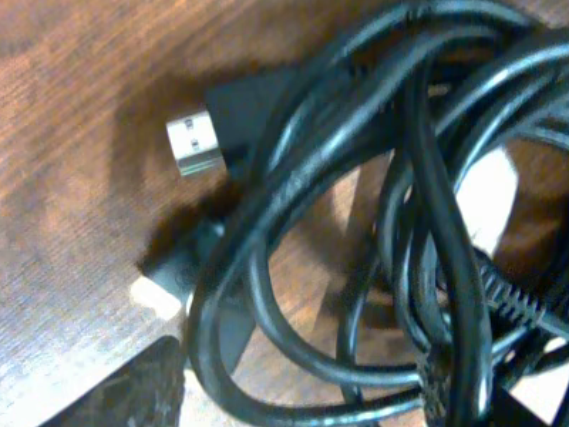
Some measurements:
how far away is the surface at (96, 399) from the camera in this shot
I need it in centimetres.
About 6.9 centimetres.

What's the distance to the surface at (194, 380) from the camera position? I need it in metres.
It's roughly 0.131 metres from the lens.

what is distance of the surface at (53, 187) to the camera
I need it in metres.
0.109 metres, roughly.

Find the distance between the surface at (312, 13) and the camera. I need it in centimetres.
Its depth is about 10.8 centimetres.

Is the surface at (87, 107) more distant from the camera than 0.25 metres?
Nope

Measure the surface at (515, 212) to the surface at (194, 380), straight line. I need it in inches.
Roughly 4.2 inches in a straight line.

